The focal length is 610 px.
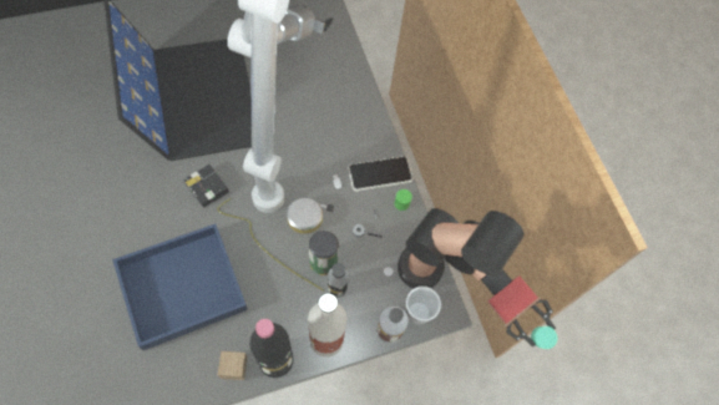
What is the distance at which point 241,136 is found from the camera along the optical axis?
155.8 centimetres

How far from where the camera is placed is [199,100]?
1597 mm

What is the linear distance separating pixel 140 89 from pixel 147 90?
4.3 cm

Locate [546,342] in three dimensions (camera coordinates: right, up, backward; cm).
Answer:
(39.9, -29.8, -126.7)

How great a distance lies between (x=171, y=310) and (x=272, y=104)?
533 mm

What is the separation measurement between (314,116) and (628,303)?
4.807ft

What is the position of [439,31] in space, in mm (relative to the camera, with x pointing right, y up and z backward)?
(250, 532, -1897)

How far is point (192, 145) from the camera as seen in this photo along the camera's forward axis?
1.539 metres

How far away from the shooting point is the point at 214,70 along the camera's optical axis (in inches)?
64.59

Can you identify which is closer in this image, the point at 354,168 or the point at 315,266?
the point at 315,266

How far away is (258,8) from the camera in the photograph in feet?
3.239

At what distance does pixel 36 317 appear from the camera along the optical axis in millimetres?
1347

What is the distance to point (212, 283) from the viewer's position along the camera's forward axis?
1398 mm

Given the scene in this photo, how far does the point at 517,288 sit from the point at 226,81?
92.0cm

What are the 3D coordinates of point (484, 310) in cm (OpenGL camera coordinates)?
(44.7, -38.9, -214.5)

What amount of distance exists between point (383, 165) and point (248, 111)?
0.376 meters

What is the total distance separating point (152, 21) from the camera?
171.2 centimetres

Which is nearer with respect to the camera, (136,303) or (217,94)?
(136,303)

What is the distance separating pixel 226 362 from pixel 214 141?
56.4 cm

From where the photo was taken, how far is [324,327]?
115.2 centimetres
